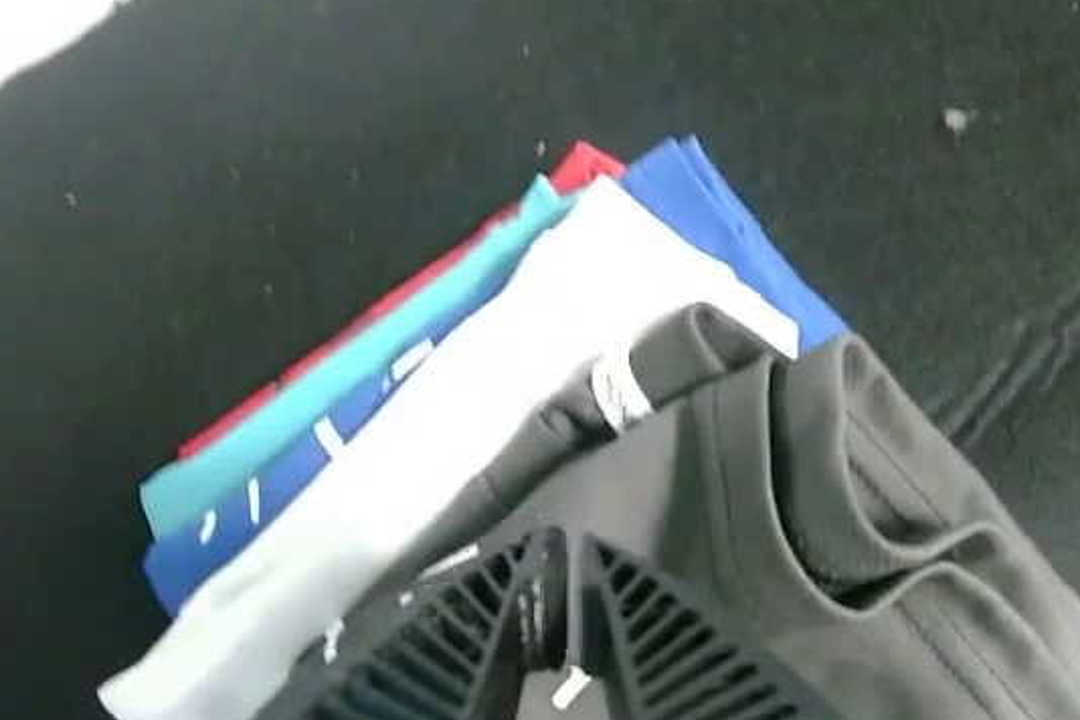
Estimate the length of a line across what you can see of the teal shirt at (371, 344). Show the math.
Physical span ≈ 14.8 cm
Endpoints: (149, 516), (562, 198)
Apparent span = sqrt((562 - 149)^2 + (516 - 198)^2) = 521 px
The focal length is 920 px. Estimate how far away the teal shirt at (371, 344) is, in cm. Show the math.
Depth = focal length * physical span / apparent span = 920 * 14.8 / 521 = 26.1 cm
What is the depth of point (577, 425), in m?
0.202
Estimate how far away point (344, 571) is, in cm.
20.6
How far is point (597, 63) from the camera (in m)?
0.304
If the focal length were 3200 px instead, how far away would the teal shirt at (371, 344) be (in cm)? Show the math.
Depth = focal length * physical span / apparent span = 3200 * 14.8 / 521 = 90.9 cm
